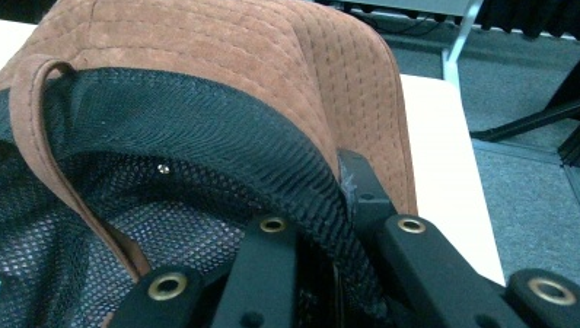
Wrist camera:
### So how far away from us is point (x=458, y=129) in this picture in cm?
37.5

### Is point (x=400, y=35) less than 400 centimetres out from the lens?
Yes.

### If I'm looking through this camera, how far away is point (x=525, y=134) in cm?
127.6

### Work out how far point (x=535, y=161) is from the camera's viewpoint. (in cm)
119.0

### Checking: how far is point (x=443, y=315) from my camera right now in cm?
4.8

### Need depth of point (x=404, y=61) from the camera. (in cm)
163.5

### What's the range from the camera to point (x=477, y=190) in cm?
31.1

### distance from point (x=525, y=134) to point (x=404, y=61) in cm?
65.8

